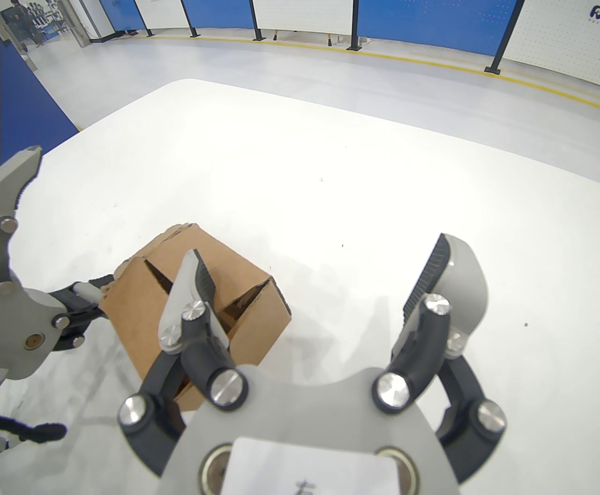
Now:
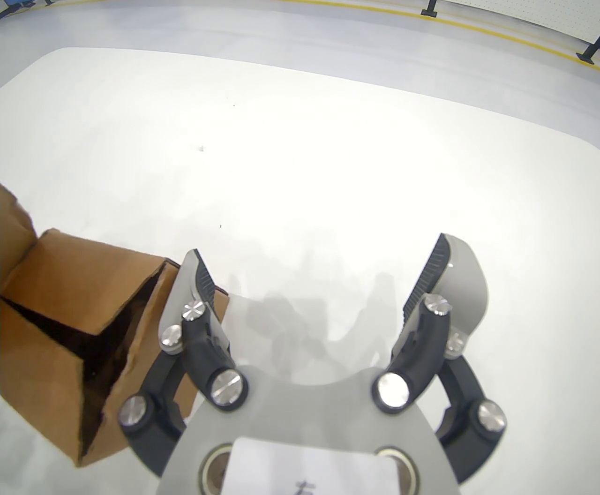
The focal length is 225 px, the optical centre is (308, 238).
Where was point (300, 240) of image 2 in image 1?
[414, 267]
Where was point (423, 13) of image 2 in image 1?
[486, 70]
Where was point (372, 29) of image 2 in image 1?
[434, 82]
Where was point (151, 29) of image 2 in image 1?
[233, 69]
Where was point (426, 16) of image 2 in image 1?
[489, 73]
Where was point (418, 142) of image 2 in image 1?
[515, 195]
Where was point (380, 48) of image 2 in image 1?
[441, 100]
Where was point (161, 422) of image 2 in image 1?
on the gripper
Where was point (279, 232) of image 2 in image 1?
[394, 257]
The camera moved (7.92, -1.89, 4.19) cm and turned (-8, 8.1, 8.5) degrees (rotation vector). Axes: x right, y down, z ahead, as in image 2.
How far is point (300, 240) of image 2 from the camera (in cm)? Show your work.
Same point in image 1: (414, 267)
Lens distortion: small
With the camera's turn undone = (414, 267) rotated by (8, -8.1, -8.5) degrees = (378, 222)
Parallax in x = 378 - 300 = 78 px
Pixels from centre = 378 - 308 = 70 px
Depth = (focal length * move right - pixels from centre * move ahead) / parallax = (225 * 7.92 - 70 * 4.19) / 78 = (1782 - 293.3) / 78 = 1488.7 / 78 = 19.1 cm
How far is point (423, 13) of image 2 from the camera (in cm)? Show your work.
Same point in image 1: (486, 70)
Lens distortion: too large to triangulate
Estimated depth ~ 199.5 cm
